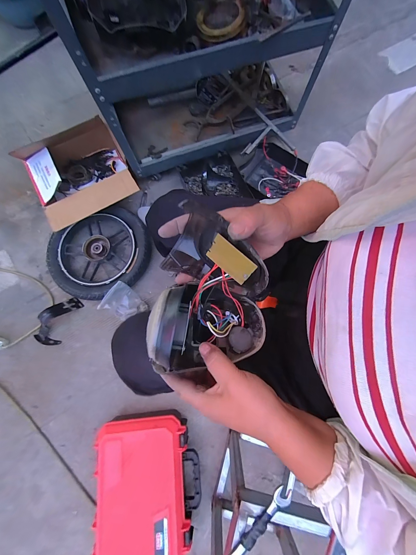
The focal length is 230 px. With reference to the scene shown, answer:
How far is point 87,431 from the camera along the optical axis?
799 millimetres

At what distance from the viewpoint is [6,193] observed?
0.933 metres

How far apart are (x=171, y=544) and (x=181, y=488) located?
0.376 feet

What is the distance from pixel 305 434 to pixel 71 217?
0.832 metres

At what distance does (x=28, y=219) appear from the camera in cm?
94.3

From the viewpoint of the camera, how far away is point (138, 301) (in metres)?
0.847

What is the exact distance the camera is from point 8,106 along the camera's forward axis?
100.8cm

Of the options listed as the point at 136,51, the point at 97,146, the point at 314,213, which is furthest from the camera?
the point at 97,146

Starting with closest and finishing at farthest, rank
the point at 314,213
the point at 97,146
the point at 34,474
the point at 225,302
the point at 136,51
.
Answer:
1. the point at 314,213
2. the point at 225,302
3. the point at 136,51
4. the point at 34,474
5. the point at 97,146

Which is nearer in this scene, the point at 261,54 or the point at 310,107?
the point at 261,54

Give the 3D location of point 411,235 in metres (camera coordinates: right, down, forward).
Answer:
(0.162, -0.034, 0.170)

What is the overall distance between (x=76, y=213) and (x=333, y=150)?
76.1 centimetres

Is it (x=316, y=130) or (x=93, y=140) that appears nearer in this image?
(x=93, y=140)

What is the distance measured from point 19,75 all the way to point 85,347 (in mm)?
1219

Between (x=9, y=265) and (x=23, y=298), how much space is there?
0.488ft

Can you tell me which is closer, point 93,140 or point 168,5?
point 168,5

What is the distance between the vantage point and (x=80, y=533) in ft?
2.440

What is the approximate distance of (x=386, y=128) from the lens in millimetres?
227

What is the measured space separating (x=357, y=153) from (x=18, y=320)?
3.585ft

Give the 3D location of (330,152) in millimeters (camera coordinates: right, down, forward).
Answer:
(160, -164, 280)

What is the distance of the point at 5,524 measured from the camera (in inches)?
30.23

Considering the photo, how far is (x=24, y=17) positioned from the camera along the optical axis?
104.8cm

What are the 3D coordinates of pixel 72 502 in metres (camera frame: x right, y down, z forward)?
(-0.414, 0.694, 0.767)
